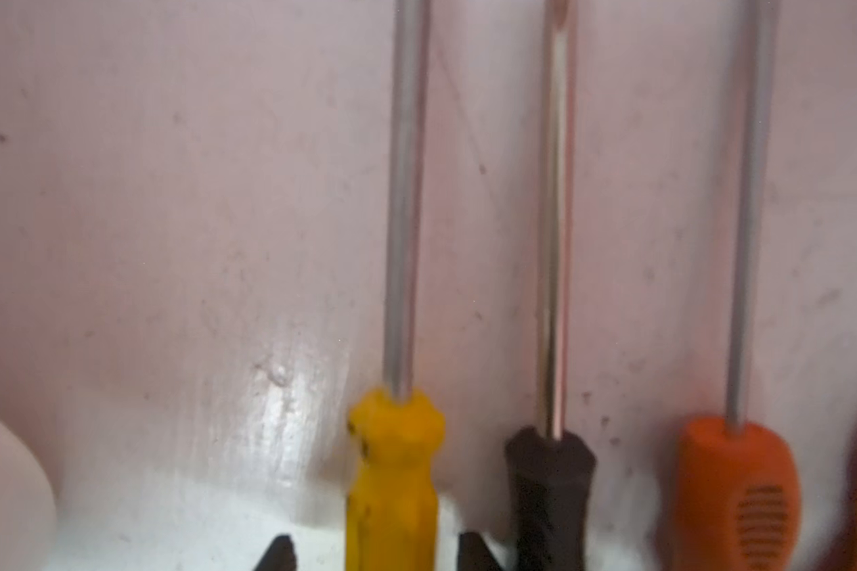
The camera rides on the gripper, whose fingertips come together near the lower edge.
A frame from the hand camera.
left/right + up/down from the gripper's centerline to the yellow screwdriver at pixel 390,498
=> 0 cm right, 2 cm up.
Please report the distance between the lens and the yellow screwdriver at pixel 390,498.
=> 8 cm.
